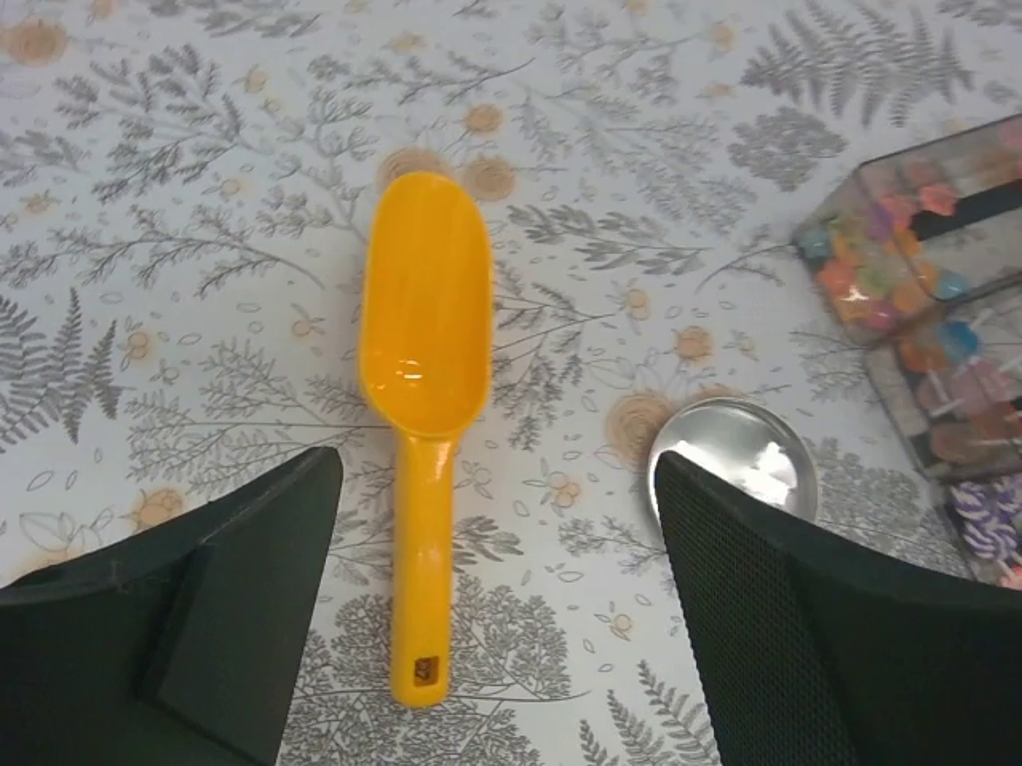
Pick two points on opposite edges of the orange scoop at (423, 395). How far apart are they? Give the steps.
Physical size ≈ 22.5 cm
Opposite edges: (414, 707), (430, 173)
Size in the image = √((430 - 414)² + (707 - 173)²) = 534 px
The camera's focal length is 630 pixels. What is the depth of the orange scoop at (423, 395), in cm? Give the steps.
Depth = focal length · physical size / size in the image = 630 · 22.5 / 534 = 26.5 cm
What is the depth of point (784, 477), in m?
0.316
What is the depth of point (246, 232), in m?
0.324
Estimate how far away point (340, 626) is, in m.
0.279
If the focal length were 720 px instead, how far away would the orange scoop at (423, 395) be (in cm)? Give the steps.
Depth = focal length · physical size / size in the image = 720 · 22.5 / 534 = 30.3 cm
